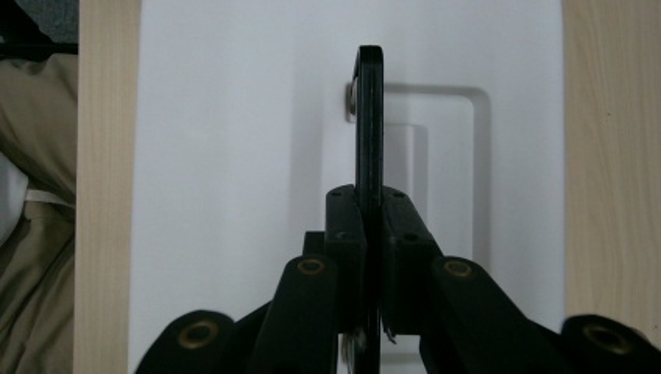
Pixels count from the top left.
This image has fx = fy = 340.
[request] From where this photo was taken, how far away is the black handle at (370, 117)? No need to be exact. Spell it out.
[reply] ninety-six millimetres
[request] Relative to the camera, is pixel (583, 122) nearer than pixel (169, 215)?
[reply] no
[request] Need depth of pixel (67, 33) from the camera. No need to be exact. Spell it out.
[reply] nine hundred thirty-six millimetres
